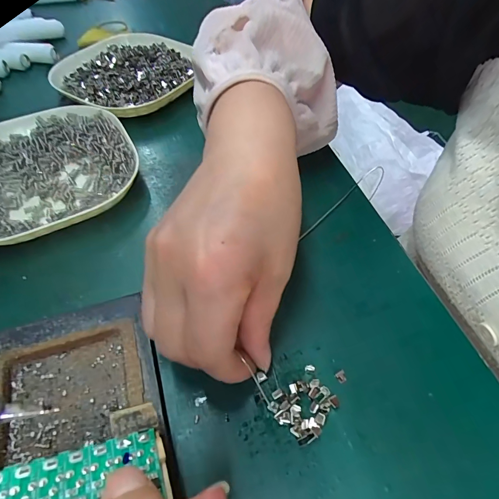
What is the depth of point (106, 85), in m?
0.350
